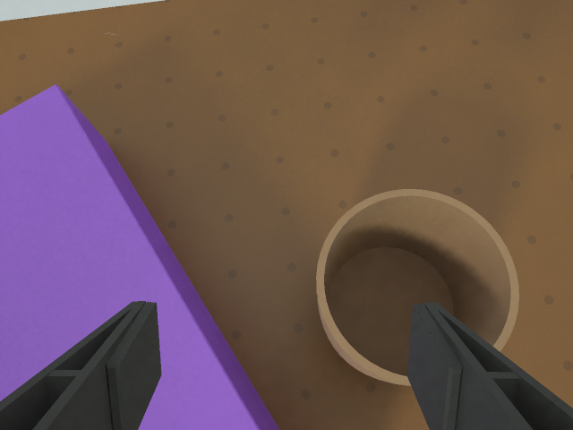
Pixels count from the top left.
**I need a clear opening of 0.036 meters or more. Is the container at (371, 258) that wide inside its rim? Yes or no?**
Yes.

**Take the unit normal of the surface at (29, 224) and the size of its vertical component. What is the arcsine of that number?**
90 degrees.

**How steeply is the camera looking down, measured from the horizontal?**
70 degrees.

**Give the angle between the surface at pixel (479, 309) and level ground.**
88 degrees.

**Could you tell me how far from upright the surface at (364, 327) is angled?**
90 degrees.

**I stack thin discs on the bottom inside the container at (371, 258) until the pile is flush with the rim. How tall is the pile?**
0.057 meters.

